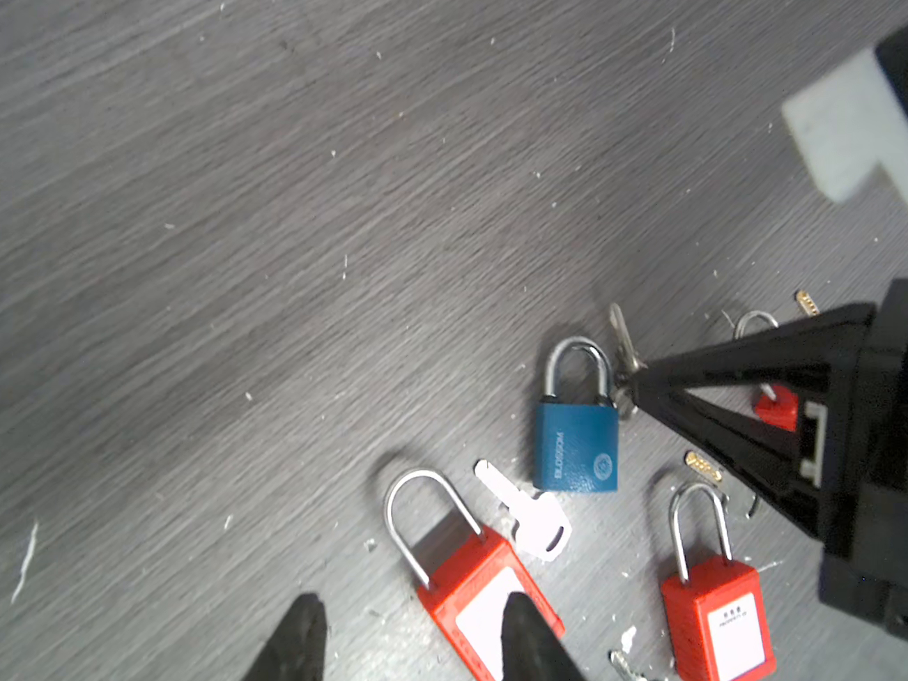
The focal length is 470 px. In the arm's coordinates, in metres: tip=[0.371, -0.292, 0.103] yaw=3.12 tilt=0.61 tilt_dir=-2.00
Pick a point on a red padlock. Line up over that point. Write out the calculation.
Red padlock: at (468, 579)
Spot straight below the gripper: (341, 519)
Gap right in the picture ≈ 0.044 m
Gap up in the picture ≈ -0.020 m
Picture right, in the arm's axes = (cos(yaw), sin(yaw)) = (cos(3.12), sin(3.12)) = (-1.000, 0.022)
Picture up, in the arm's axes = (-sin(yaw), cos(yaw)) = (-0.022, -1.000)
Move = gap right × picture right + gap up × picture up = 0.044 × (-1.000, 0.022) + (-0.020) × (-0.022, -1.000) = (-0.044, 0.021) m
Target = tip + move = (0.371, -0.292) + (-0.044, 0.021) = (0.327, -0.271) m
Length of the move = √((-0.044)² + 0.021²) = 0.049 m
Lined up before the move (within 0.02 m)? 0.049 ≥ 0.02, so no
